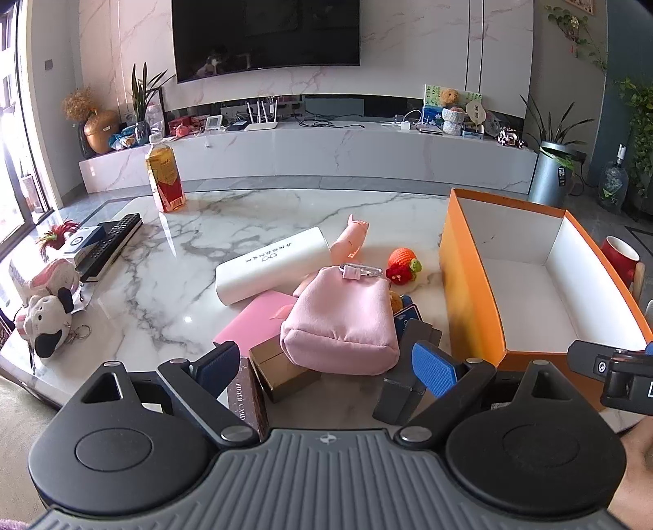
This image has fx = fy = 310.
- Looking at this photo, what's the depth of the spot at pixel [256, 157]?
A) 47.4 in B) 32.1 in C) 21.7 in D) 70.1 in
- D)
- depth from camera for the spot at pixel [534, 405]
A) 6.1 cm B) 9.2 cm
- A)
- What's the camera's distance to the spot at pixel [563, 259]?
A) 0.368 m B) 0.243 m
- A)
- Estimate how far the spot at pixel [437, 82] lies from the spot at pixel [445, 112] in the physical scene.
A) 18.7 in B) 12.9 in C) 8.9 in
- C)
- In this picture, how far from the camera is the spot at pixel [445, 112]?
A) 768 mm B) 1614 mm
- B)
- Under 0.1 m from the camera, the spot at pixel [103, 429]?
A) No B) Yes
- B)
